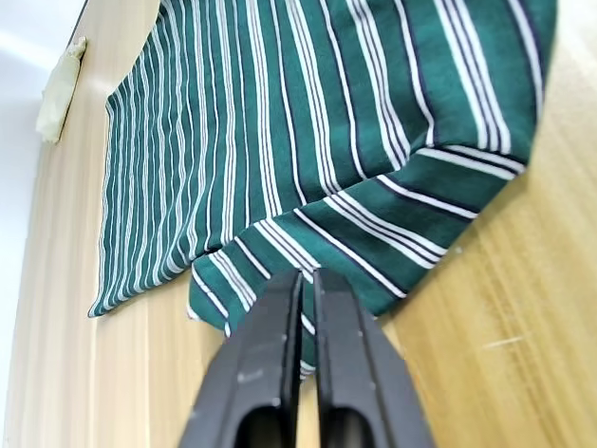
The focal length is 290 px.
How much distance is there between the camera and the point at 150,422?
22.1cm

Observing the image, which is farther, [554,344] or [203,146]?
[203,146]

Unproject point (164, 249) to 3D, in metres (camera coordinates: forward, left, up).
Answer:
(0.247, 0.115, -0.022)

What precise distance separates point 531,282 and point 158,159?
0.31m

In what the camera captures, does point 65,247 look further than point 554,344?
Yes

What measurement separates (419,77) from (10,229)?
817 mm

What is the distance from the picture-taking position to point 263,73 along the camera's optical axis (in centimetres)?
19.9

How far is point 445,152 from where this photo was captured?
107 millimetres

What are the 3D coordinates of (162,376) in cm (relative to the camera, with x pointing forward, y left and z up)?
(22.2, 10.7, -12.0)

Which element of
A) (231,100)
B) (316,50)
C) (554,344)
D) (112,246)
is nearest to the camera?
(554,344)

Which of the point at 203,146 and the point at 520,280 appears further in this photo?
the point at 203,146

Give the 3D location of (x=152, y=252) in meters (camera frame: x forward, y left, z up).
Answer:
(0.265, 0.134, -0.026)

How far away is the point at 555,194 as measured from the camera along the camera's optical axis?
9.6 centimetres

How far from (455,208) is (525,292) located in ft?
0.12

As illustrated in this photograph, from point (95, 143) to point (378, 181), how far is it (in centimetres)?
48.9

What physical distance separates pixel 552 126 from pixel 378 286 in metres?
0.08

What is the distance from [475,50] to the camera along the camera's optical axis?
0.11 metres

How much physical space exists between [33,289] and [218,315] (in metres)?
0.60

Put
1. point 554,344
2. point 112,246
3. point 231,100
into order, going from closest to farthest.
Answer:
1. point 554,344
2. point 231,100
3. point 112,246

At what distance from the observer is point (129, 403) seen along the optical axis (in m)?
0.24

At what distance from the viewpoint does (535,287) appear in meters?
0.10

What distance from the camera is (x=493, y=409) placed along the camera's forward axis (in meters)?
0.09

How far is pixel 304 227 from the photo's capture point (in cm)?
13.1
